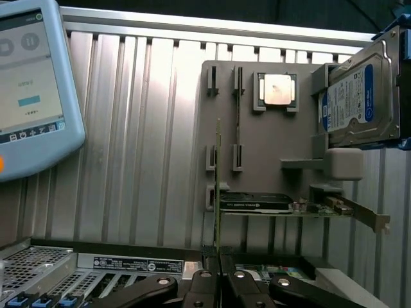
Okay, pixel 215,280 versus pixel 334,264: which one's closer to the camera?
Pixel 215,280.
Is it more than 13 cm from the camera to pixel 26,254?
Yes.
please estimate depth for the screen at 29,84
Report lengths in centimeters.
32.6 cm.
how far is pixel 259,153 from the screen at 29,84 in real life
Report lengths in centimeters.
32.1 cm.
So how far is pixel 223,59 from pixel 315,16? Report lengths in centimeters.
120.4 cm.
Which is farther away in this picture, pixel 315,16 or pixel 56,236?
Pixel 315,16.
